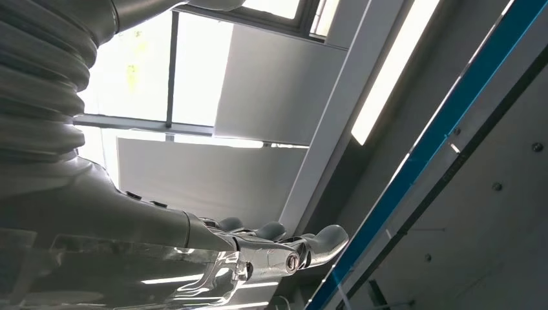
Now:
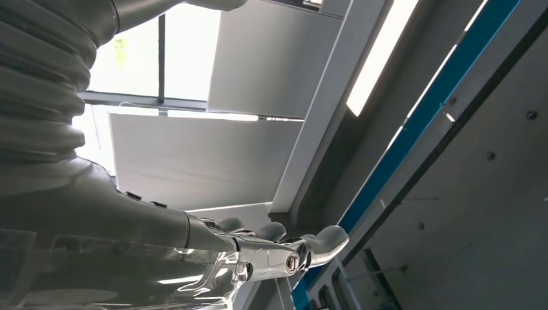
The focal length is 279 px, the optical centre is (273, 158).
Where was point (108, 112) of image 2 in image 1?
[117, 136]
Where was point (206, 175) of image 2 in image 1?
[209, 200]
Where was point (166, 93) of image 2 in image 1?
[174, 118]
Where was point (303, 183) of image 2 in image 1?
[307, 210]
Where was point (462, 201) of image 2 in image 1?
[470, 233]
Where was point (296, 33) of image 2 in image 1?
[302, 63]
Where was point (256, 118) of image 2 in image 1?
[260, 145]
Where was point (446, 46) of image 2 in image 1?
[451, 78]
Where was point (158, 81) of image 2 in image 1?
[166, 107]
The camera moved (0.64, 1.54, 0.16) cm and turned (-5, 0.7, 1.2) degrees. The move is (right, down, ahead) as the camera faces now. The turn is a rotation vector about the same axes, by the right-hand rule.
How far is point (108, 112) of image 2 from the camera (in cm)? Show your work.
In image 1: (117, 136)
Lens distortion: small
Corrected for the turn = (117, 136) rotated by (5, -0.7, -1.2) degrees = (110, 114)
Shift in x = 110 - 108 = 2 px, too small to triangulate
Depth ≈ 202.8 cm
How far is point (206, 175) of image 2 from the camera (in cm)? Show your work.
In image 1: (209, 200)
Lens distortion: small
Corrected for the turn = (209, 200) rotated by (5, -0.7, -1.2) degrees = (207, 177)
Shift in y = 177 - 175 = 2 px, too small to triangulate
Depth ≈ 263.8 cm
